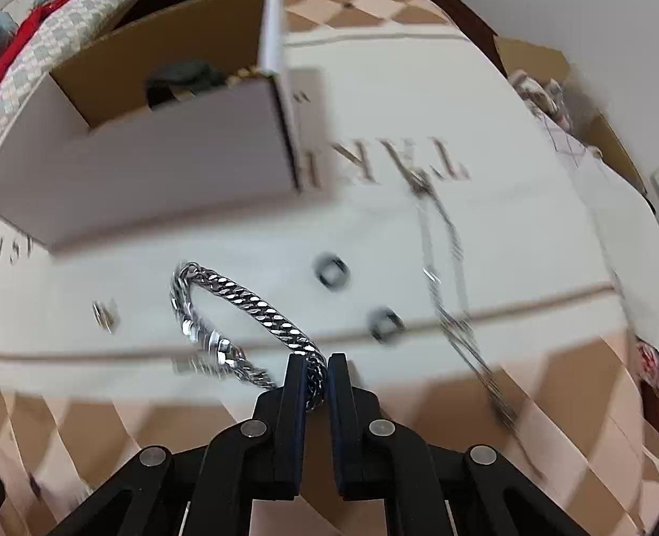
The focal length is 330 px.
Does the camera see the surface at 417,137 from a shorter distance than the surface at 391,258?
no
Does the camera see the surface at 230,294 from a shorter distance than the surface at 108,93?
yes
Does the camera see the surface at 136,281 from a shorter distance than the surface at 329,471?
no
What distance separates the surface at 310,284 from the camera (m)? Leave out the unit.
0.143
I'd like to know the distance between the surface at 329,471 and the surface at 310,284. I need it in m. Leave out the unit.
0.080
Measure the surface at 136,281 to the surface at 230,294, straight line. I need it in m. Leave out the unit.
0.056
